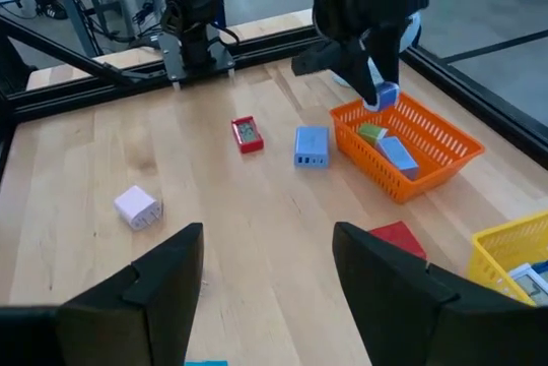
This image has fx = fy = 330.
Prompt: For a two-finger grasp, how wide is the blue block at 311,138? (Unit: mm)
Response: 45 millimetres

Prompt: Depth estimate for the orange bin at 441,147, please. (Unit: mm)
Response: 423 millimetres

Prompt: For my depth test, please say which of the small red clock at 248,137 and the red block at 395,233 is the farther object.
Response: The small red clock

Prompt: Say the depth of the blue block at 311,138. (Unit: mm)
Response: 455 millimetres

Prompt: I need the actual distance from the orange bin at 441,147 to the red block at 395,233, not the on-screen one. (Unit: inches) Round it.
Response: 6 inches

